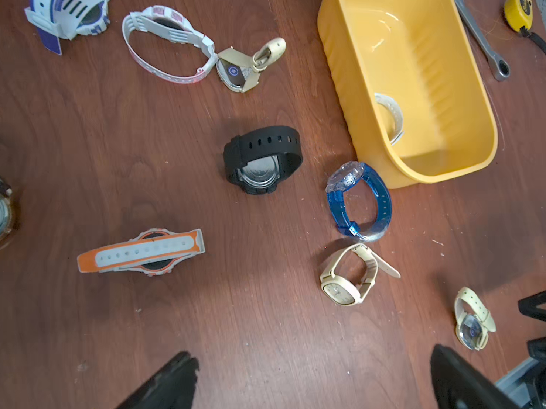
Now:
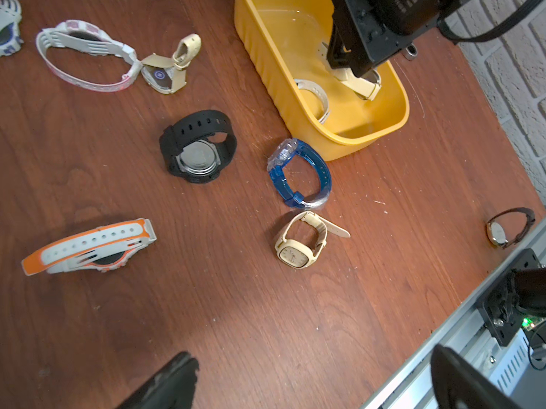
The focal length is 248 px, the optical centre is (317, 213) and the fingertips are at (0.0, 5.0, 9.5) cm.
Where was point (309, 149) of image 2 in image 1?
[374, 175]
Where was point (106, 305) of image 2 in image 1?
[147, 310]
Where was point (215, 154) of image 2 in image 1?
[275, 166]
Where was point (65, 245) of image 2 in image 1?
[120, 250]
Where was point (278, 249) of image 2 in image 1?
[323, 281]
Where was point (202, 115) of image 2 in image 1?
[274, 130]
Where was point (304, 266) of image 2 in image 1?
[347, 305]
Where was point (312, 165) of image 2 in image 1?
[373, 190]
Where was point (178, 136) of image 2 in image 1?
[245, 149]
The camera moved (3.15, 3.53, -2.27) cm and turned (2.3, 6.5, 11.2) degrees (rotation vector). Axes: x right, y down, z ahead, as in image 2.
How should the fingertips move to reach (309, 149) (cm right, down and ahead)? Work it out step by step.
Same point in image 1: (374, 175)
Lens distortion: small
With the camera's turn undone = (374, 175) rotated by (-2.3, -6.5, -11.2) degrees = (338, 178)
Disparity in x = 338 - 309 = 29 px
Pixels from centre = 338 - 317 = 21 px
Depth = (focal length * move right - pixels from centre * move ahead) / disparity = (248 * 3.15 - 21 * (-2.27)) / 29 = (781.2 - (-47.67)) / 29 = 828.87 / 29 = 28.6 cm
Right of the camera: about -0.9 cm
Down from the camera: about -6.9 cm
From the fingertips = (right, down, depth) - fingertips = (-0.9, -6.9, 28.6) - (0.0, 5.0, 9.5) = (-0.9, -11.9, 19.1) cm
Would closing now pinch that exact spot? no
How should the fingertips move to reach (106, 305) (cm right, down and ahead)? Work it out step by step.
Same point in image 1: (147, 310)
Lens distortion: small
With the camera's turn undone = (147, 310) rotated by (-2.3, -6.5, -11.2) degrees = (125, 369)
Disparity in y = 369 - 305 = 64 px
Pixels from centre = 369 - 213 = 156 px
Depth = (focal length * move down - pixels from centre * move ahead) / disparity = (248 * 3.53 - 156 * (-2.27)) / 64 = (875.44 - (-354.12)) / 64 = 1229.56 / 64 = 19.2 cm
Right of the camera: about -16.4 cm
Down from the camera: about 6.7 cm
From the fingertips = (right, down, depth) - fingertips = (-16.4, 6.7, 19.2) - (0.0, 5.0, 9.5) = (-16.4, 1.7, 9.7) cm
Would closing now pinch that exact spot? no
